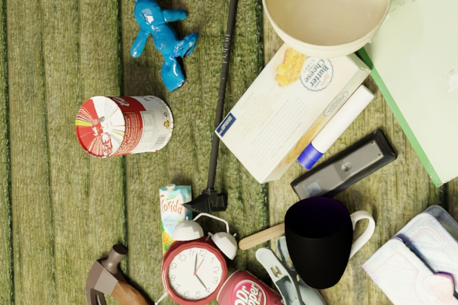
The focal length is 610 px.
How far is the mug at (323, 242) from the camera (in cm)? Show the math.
Endpoints: (324, 196), (324, 289)
Real span ≈ 12.0 cm
Span in pixels = 289 - 196 = 93 px
Distance from the camera = focal length · real span / span in pixels = 610 · 12.0 / 93 = 78.7 cm
